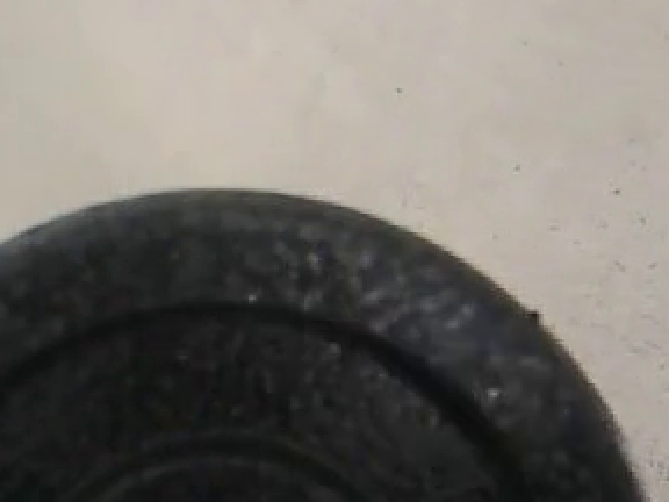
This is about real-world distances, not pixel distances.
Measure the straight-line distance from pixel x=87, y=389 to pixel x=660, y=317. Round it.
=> About 23 cm apart.
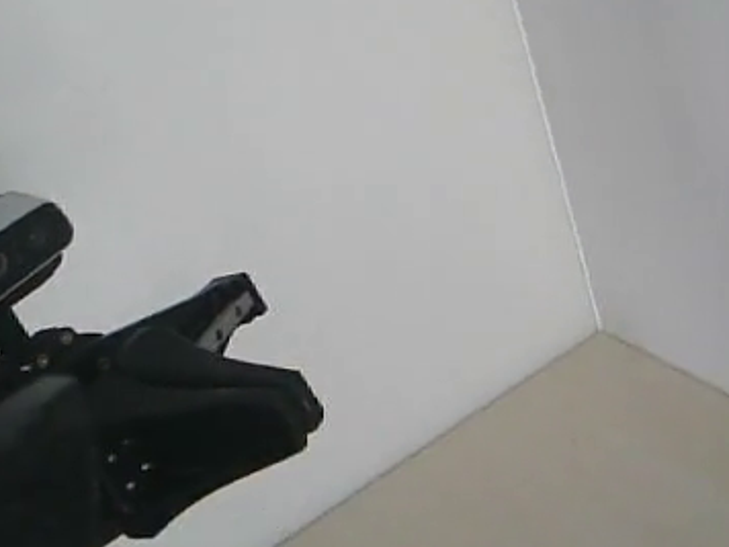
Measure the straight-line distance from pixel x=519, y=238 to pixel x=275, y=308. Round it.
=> About 30 cm apart.
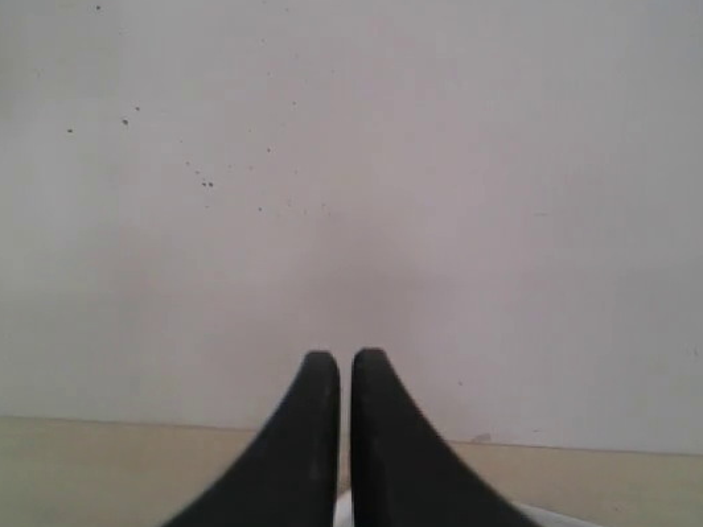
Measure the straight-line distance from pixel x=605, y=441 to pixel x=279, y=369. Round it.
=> About 36 cm apart.
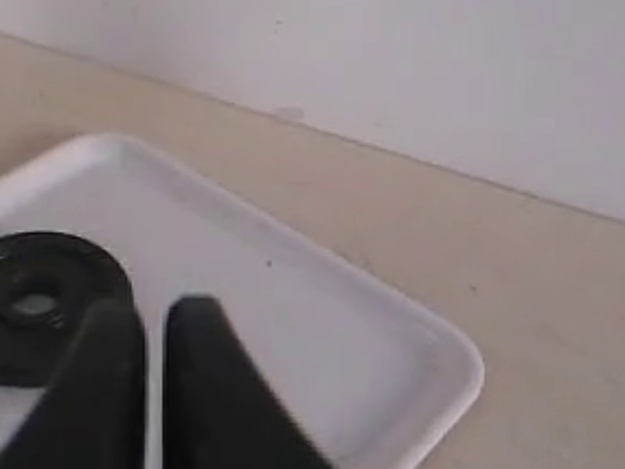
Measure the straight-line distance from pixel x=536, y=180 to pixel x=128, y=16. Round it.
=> About 26 cm apart.
